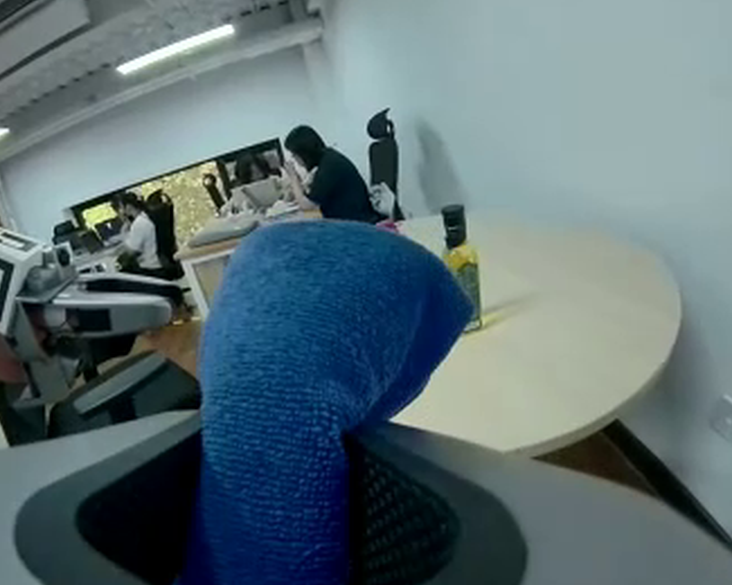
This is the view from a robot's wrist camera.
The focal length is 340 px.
Input: What depth does the camera see pixel (32, 104) at in m? Digits only.
Output: 2.577
Input: What depth does the camera see pixel (519, 75) at in m? Digits only.
Output: 1.006
Input: What depth does the camera see pixel (206, 142) at in m? Digits only.
Output: 3.671
Input: What depth does the camera see pixel (469, 23) at in m? Digits only.
Output: 1.085
Input: What depth does the camera see pixel (575, 379) at in m? Digits only.
Output: 0.418
Input: What depth does the camera see pixel (154, 167) at in m? Digits only.
Output: 3.599
Input: depth of pixel (555, 183)
(Unit: m) Digits only.
Output: 1.080
Input: Pixel (206, 142) from pixel (32, 104), distance in m? Digits only.
Output: 2.496
